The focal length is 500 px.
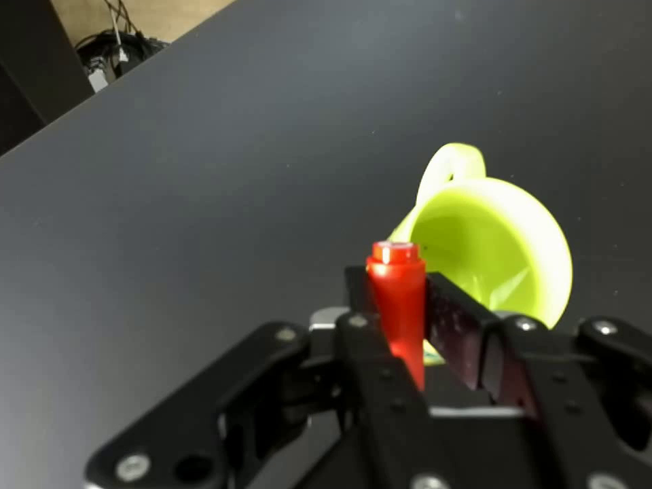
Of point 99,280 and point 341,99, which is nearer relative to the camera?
point 99,280

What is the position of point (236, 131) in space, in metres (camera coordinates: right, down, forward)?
(-0.062, -0.078, 0.342)

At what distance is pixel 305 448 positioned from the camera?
289 mm

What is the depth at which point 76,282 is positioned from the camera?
297 mm

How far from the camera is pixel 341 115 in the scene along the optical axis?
1.177ft

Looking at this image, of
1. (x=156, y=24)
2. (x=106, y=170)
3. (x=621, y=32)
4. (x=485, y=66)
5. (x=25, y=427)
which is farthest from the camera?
(x=156, y=24)

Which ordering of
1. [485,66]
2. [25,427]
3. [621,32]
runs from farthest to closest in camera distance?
[621,32] > [485,66] > [25,427]

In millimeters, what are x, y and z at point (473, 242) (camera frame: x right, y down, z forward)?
(82, -1, 280)

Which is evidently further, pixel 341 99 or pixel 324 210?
pixel 341 99

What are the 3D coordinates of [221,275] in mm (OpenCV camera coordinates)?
(-66, 20, 312)

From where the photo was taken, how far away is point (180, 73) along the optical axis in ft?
1.141

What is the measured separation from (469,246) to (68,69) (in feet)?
2.025

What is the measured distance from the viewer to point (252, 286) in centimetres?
31.3

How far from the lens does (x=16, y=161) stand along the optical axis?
0.312 metres

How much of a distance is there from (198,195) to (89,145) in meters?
0.078

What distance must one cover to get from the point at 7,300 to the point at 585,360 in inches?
11.86

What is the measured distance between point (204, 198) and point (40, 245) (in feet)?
0.336

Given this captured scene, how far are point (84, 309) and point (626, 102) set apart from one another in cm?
42.7

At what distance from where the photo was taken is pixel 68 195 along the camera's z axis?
1.021 ft

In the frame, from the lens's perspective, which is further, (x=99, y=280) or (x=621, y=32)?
(x=621, y=32)

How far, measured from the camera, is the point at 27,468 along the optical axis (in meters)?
0.265

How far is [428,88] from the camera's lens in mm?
377
